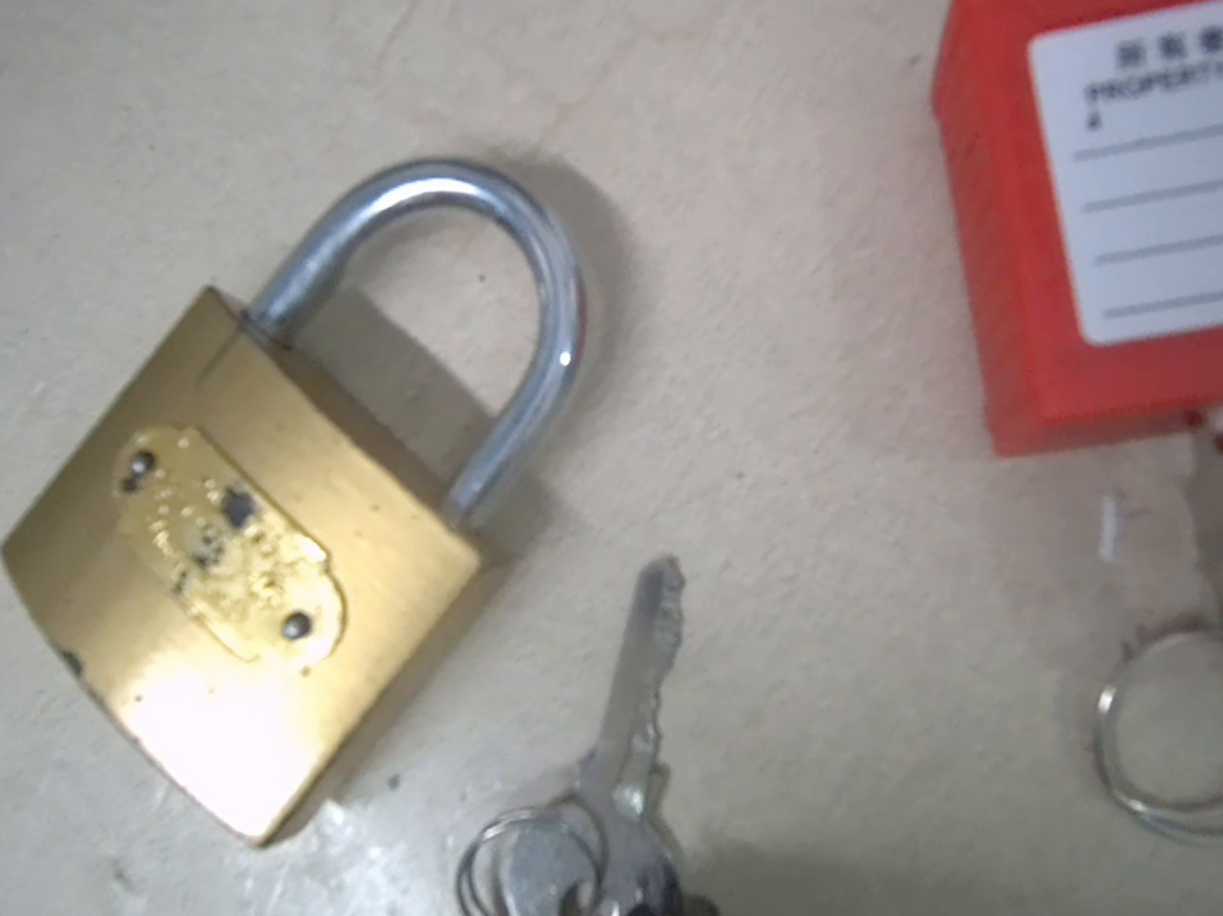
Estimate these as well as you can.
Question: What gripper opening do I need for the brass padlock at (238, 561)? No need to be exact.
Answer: Close to 46 mm.

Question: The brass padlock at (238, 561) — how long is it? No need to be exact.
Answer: close to 71 mm

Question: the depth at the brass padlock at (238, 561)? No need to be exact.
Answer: I'd estimate 94 mm.

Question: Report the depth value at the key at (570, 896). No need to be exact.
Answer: About 100 mm.

